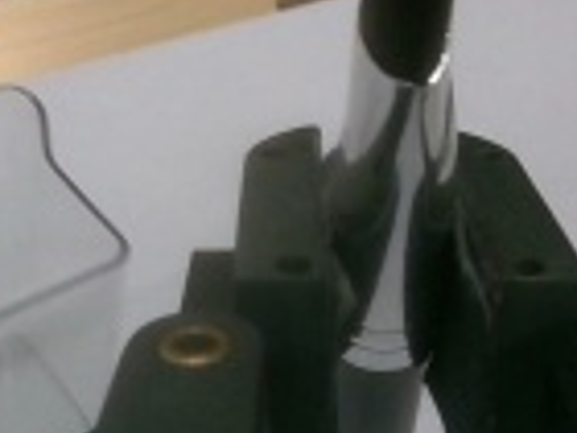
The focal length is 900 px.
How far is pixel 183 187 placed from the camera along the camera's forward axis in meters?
0.38

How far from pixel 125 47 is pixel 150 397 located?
1.433ft

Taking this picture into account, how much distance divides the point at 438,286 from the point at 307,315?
17mm

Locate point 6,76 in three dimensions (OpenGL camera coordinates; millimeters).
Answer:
(-142, 71, -445)

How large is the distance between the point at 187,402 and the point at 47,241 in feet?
0.61

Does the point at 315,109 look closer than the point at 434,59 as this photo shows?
No

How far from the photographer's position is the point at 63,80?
0.41 metres

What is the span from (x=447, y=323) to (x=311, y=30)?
1.363ft

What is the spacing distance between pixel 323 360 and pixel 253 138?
13.20 inches

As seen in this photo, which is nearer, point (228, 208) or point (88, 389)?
point (88, 389)

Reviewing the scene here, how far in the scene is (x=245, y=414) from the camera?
6.5 cm

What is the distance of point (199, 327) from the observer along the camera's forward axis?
0.241 ft

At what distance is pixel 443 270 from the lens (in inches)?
3.44

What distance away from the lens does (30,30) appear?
1.561 feet

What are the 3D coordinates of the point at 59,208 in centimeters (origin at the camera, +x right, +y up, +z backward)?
(-6.1, 0.3, -24.0)

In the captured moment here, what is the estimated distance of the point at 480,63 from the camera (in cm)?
49.5

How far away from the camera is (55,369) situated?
0.768 feet

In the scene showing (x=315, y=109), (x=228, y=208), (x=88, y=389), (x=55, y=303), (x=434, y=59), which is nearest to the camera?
(x=434, y=59)

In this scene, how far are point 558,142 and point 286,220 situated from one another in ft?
1.30

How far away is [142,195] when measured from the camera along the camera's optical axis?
36.6 cm

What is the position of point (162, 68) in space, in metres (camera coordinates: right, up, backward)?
(-0.062, 0.073, -0.435)

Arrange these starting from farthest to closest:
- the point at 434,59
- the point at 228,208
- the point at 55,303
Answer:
the point at 228,208
the point at 55,303
the point at 434,59

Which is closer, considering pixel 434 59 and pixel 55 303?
pixel 434 59
